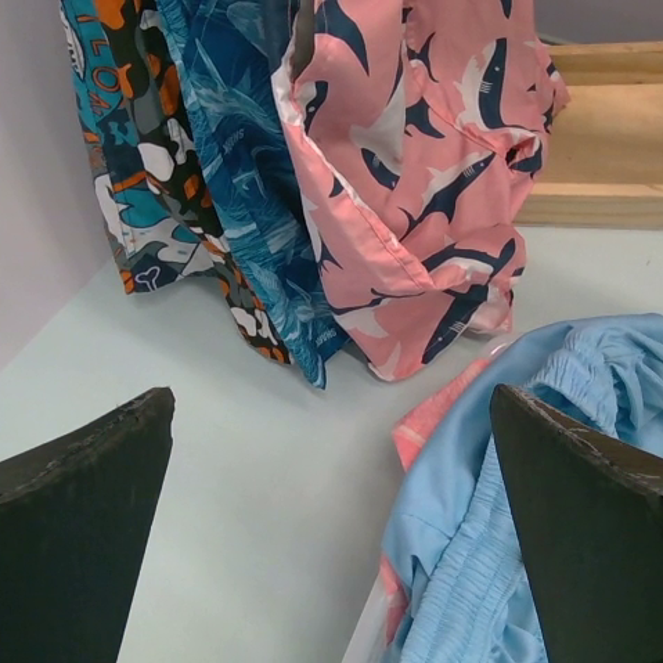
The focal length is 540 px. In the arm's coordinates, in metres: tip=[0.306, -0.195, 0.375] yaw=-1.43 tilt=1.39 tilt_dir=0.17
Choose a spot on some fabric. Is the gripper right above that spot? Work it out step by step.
Fabric: pixel (421, 107)
Going straight down, the gripper lands at: (398, 536)
Error right in the image: about 0.045 m
Error up in the image: about 0.380 m
Image right, in the arm's axes = (cos(yaw), sin(yaw)) = (cos(-1.43), sin(-1.43)) = (0.140, -0.990)
Image up, in the arm's axes = (-sin(yaw), cos(yaw)) = (0.990, 0.140)
Move = error right * image right + error up * image up = 0.045 * (0.140, -0.990) + 0.380 * (0.990, 0.140) = (0.382, 0.009) m
Target = tip + move = (0.306, -0.195) + (0.382, 0.009) = (0.688, -0.186) m
Length of the move = sqrt(0.382^2 + 0.009^2) = 0.382 m
Lined up (within 0.02 m)? 0.382 >= 0.02, so no
